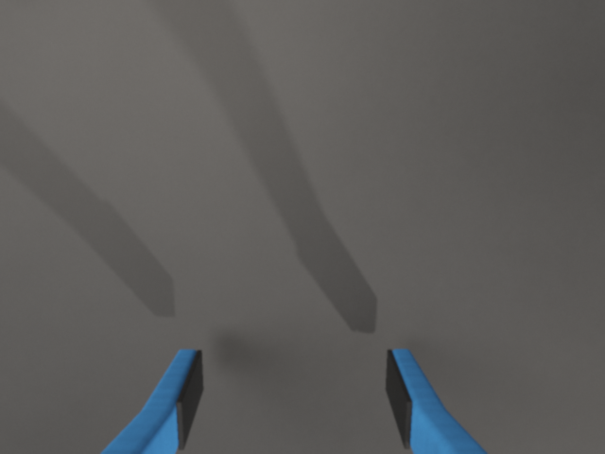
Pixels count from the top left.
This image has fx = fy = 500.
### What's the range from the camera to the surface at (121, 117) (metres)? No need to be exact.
Roughly 0.13 metres.

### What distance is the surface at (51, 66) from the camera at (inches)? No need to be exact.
5 inches.

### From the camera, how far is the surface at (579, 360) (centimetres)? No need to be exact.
It's about 14 centimetres away.

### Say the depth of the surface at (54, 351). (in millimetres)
Around 149 millimetres.

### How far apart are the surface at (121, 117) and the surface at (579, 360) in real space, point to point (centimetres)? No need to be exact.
Close to 14 centimetres.

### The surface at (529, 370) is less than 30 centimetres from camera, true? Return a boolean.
true

